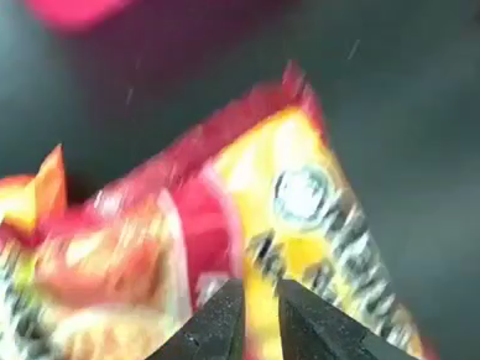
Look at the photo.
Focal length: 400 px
forward reach from the fingertips to the red-and-yellow crinkly noodle packet at (323, 248): 1.2 cm
in-plane offset from the gripper's centerline to the red-and-yellow crinkly noodle packet at (323, 248): 1.8 cm to the right; 0.9 cm up
